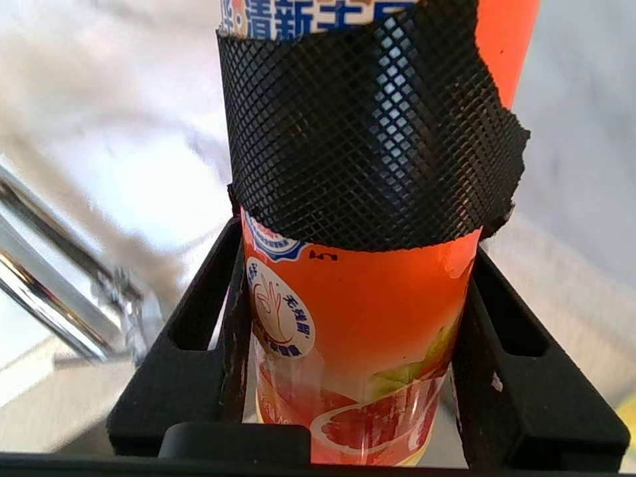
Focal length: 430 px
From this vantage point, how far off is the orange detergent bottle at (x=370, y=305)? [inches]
Estimated at 3.3 inches.
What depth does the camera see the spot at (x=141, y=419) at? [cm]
Approximately 7.1 centimetres.
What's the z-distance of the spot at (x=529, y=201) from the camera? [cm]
Depth: 40.4 centimetres.
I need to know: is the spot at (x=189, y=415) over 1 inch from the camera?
yep
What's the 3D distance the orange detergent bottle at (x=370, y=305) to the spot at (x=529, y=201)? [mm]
Roughly 372 millimetres in a straight line.
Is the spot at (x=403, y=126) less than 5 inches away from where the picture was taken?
yep
